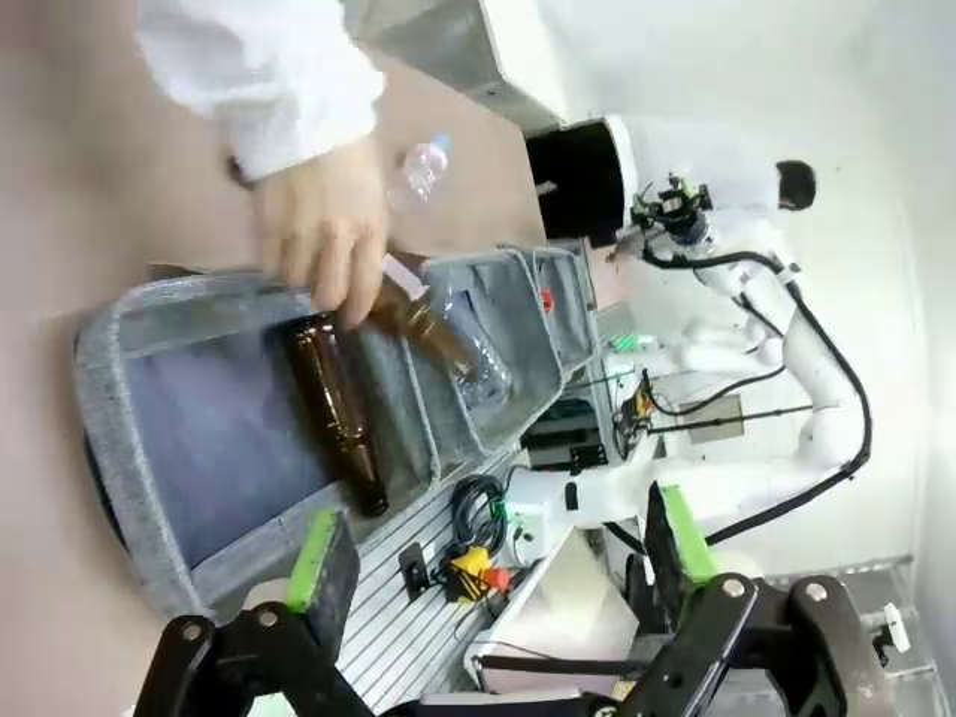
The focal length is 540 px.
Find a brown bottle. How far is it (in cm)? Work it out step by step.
Location: (314, 344)
Edges: (316, 425), (361, 410)
Size in pixels = sqrt((361 - 316)**2 + (425 - 410)**2) = 47 px
Physical size ~ 4.3 cm
Distance from the camera = focal length * physical size / size in pixels = 540 * 4.3 / 47 = 49.4 cm
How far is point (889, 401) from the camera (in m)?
2.817
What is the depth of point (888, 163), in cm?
252.8
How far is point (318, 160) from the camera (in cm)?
29.0
